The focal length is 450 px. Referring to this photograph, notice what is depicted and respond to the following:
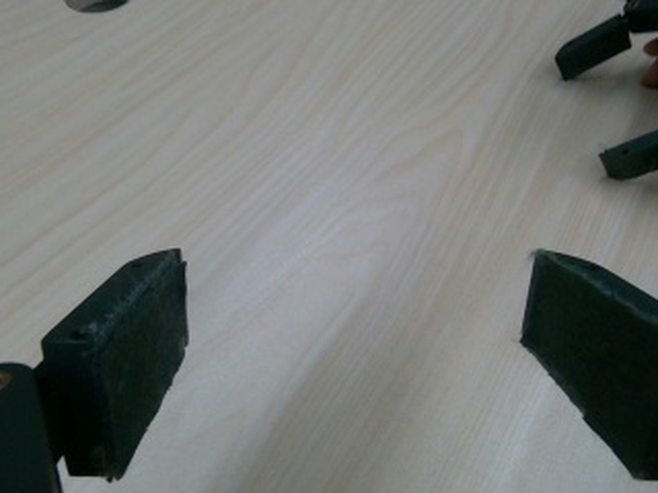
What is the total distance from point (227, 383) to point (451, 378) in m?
0.09

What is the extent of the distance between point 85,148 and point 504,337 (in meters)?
0.24

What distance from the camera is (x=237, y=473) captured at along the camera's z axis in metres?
0.17

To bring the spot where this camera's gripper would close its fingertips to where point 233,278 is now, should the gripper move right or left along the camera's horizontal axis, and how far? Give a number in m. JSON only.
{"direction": "left", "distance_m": 0.052}

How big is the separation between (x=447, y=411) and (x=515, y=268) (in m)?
0.08

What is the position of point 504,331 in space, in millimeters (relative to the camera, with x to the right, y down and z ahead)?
(78, 38, 201)

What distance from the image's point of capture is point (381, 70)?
292 mm

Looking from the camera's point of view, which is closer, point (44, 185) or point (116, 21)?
point (44, 185)

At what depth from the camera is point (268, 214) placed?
22.7cm

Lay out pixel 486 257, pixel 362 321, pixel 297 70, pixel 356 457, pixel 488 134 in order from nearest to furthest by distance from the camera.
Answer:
pixel 356 457 < pixel 362 321 < pixel 486 257 < pixel 488 134 < pixel 297 70

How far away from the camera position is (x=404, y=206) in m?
0.23

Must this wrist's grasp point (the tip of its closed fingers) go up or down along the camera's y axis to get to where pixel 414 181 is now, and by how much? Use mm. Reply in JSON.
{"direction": "up", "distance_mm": 42}

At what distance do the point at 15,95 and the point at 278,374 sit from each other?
0.775ft

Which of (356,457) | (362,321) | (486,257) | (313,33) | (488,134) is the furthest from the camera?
(313,33)

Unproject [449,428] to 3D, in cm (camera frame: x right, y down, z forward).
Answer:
(4.8, 7.3, 17.9)

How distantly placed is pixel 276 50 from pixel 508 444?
264 millimetres

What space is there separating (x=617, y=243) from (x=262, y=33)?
25.4 cm

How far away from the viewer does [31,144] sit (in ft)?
0.80

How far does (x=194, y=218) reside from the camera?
0.22m

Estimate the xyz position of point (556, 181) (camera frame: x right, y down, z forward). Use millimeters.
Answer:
(126, -36, 250)

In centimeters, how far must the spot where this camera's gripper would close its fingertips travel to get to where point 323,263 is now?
10.2

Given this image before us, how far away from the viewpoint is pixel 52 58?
0.923ft

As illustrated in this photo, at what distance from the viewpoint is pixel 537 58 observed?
0.31 m

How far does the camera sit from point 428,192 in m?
0.24

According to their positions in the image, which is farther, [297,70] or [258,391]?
[297,70]

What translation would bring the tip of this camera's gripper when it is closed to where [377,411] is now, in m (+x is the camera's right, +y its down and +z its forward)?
(0.012, 0.060, 0.067)

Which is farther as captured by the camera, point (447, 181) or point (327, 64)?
point (327, 64)
